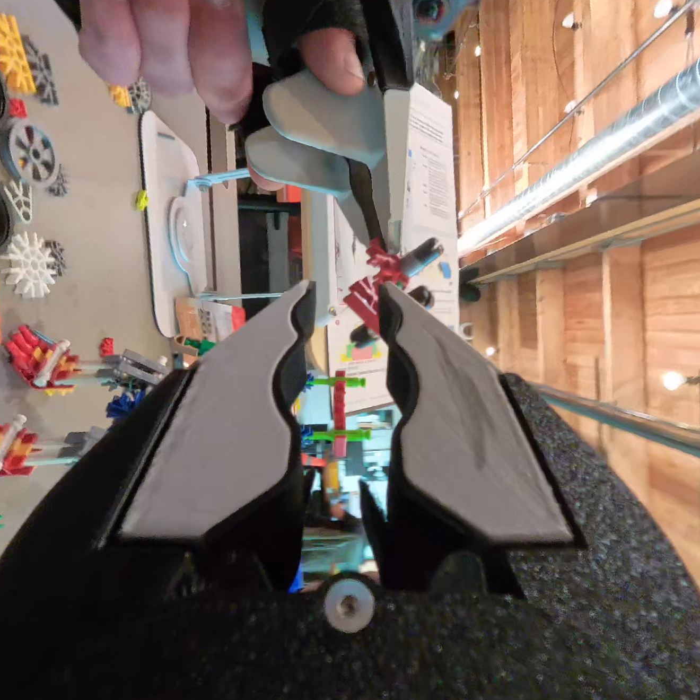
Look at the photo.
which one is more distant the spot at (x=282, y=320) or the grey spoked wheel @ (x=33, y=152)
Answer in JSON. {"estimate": "grey spoked wheel @ (x=33, y=152)"}
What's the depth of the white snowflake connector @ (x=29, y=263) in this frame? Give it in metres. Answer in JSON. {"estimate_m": 0.248}
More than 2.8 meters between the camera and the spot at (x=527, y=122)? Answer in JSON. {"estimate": true}
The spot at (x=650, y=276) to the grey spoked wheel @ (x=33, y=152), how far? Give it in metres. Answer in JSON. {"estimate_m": 4.198}
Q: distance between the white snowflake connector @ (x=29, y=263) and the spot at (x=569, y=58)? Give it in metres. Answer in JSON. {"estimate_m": 5.730}
